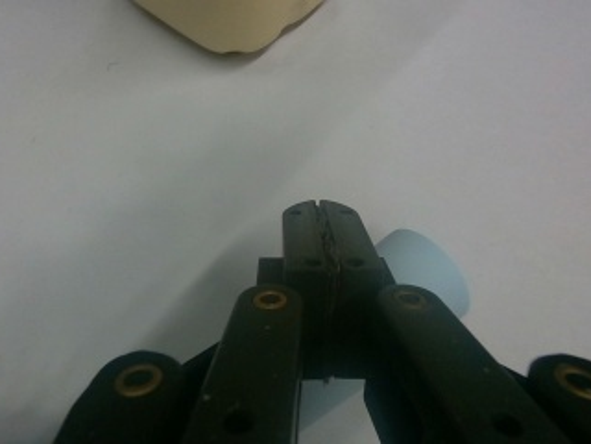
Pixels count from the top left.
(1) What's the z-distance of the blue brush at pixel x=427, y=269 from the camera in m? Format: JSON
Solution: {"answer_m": 0.105}
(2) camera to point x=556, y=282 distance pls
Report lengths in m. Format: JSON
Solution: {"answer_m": 0.145}
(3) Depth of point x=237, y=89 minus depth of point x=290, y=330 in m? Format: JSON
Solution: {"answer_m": 0.099}
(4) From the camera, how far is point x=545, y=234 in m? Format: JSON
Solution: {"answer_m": 0.152}
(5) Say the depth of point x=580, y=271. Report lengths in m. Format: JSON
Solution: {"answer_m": 0.148}
